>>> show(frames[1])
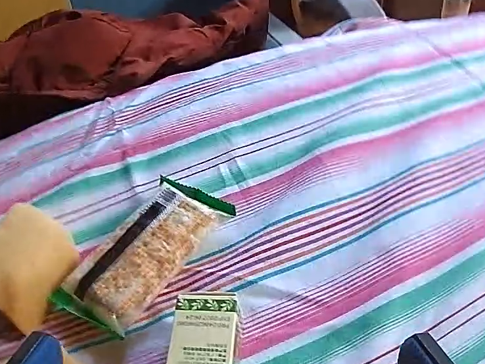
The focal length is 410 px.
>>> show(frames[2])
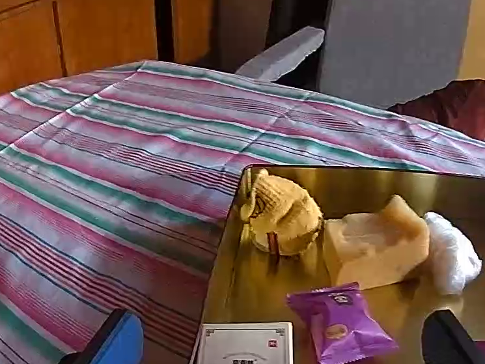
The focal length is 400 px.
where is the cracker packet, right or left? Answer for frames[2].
Right
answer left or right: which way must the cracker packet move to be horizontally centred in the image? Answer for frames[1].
Right
